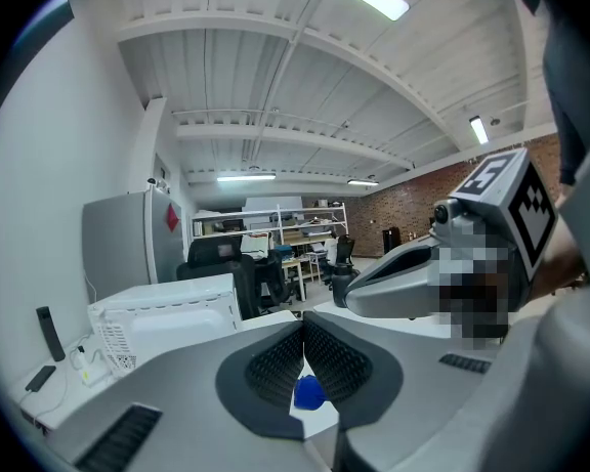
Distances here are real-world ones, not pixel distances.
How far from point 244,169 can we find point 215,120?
1571mm

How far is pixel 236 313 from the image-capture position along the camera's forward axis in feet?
1.212

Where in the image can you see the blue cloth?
(308, 392)

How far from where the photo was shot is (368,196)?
4.542m

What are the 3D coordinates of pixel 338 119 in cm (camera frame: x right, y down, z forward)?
(65.7, -182.3, 202.6)

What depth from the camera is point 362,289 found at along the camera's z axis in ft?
0.370

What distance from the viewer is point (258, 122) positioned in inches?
75.84

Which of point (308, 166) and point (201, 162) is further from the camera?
point (308, 166)

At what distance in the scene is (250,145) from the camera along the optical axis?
2.442 meters

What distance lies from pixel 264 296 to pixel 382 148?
12.215 ft

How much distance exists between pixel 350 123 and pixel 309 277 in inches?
130.90

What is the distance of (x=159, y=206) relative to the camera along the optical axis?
732 mm

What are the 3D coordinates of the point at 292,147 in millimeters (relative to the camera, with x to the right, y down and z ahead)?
(-59, -1671, 2711)

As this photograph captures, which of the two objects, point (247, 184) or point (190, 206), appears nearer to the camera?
point (190, 206)

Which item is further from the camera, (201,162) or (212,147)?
(201,162)

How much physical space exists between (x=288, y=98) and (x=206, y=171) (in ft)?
7.750

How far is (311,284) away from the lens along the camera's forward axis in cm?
351.1

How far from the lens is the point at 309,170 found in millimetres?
3745
